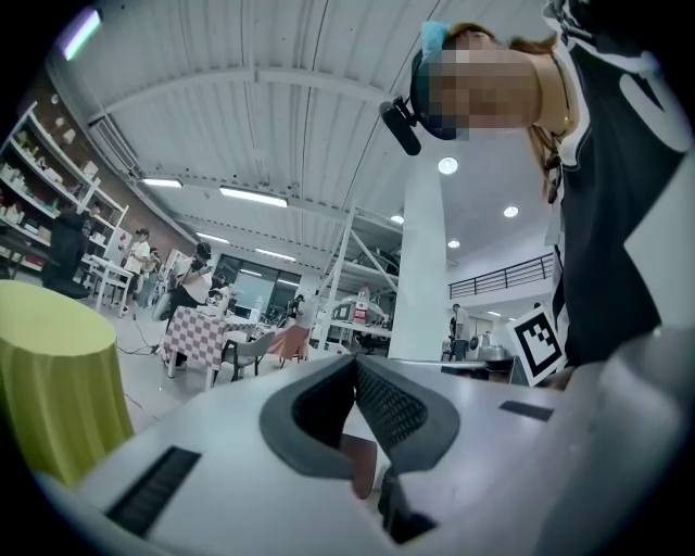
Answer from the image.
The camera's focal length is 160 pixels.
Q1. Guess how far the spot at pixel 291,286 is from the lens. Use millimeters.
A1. 5210 mm

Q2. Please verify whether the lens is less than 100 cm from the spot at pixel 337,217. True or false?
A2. false

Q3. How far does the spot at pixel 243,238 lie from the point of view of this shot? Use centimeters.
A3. 414.0 cm

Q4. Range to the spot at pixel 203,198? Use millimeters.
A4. 2825 mm

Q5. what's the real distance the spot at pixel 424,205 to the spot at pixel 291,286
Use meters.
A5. 4.810 m

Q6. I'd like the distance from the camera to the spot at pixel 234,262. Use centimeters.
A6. 499.0 cm

